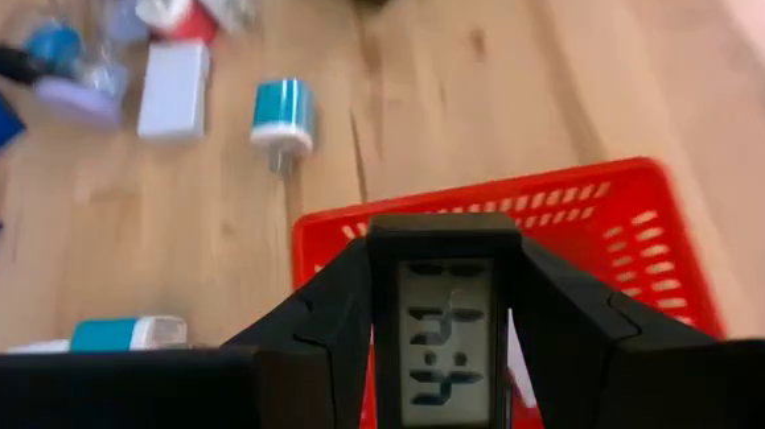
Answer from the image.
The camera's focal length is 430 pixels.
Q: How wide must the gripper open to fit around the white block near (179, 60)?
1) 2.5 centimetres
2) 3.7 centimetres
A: 2
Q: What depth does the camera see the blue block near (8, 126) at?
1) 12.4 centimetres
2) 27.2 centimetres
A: 2
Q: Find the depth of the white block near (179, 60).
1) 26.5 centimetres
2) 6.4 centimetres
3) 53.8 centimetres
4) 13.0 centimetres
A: 1
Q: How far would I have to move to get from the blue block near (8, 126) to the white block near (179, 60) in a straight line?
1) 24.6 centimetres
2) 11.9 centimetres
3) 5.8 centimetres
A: 2
